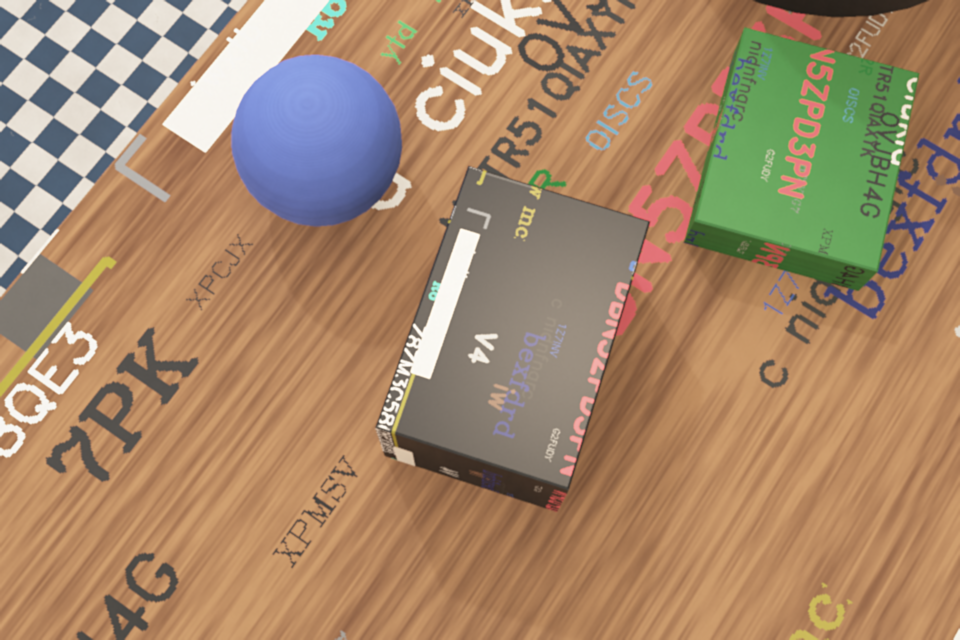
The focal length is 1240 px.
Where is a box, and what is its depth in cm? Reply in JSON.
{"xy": [803, 160], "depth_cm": 49.5}
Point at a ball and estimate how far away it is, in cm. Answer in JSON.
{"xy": [316, 140], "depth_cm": 45.4}
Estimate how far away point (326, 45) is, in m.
0.54
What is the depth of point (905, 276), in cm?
51.0
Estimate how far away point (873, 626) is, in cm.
46.9
